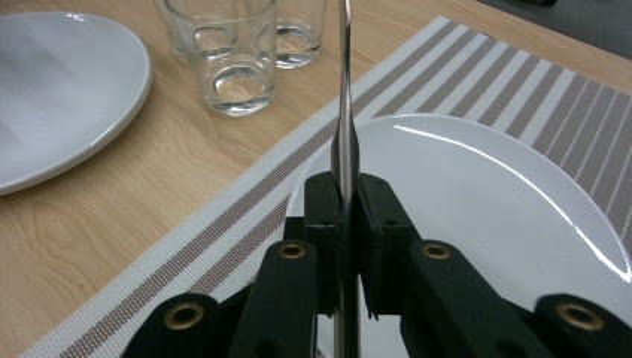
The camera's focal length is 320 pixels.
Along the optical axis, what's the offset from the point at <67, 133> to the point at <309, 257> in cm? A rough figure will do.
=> About -17 centimetres
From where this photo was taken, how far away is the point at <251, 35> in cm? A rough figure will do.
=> About 21 centimetres
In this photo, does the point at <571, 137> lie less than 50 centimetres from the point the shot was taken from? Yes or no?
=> Yes
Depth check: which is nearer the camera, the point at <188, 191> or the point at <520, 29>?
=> The point at <188, 191>
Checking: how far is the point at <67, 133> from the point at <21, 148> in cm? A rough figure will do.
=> About 3 centimetres
